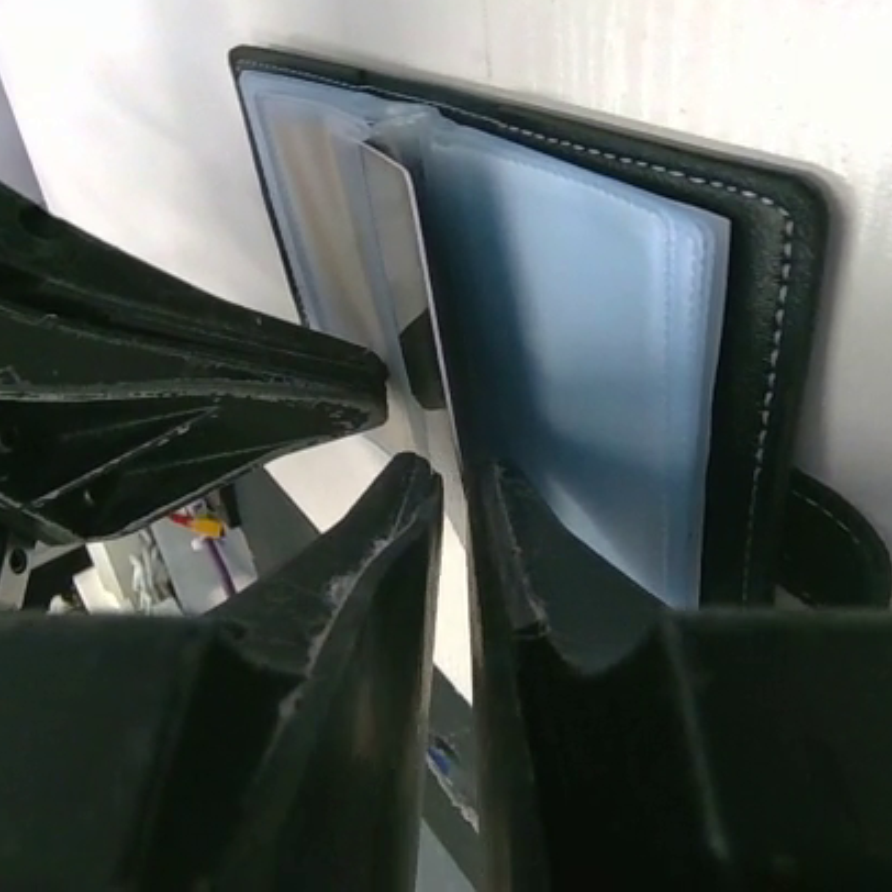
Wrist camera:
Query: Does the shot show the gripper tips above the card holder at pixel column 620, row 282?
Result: No.
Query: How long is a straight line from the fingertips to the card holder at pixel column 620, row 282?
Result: 45 mm.
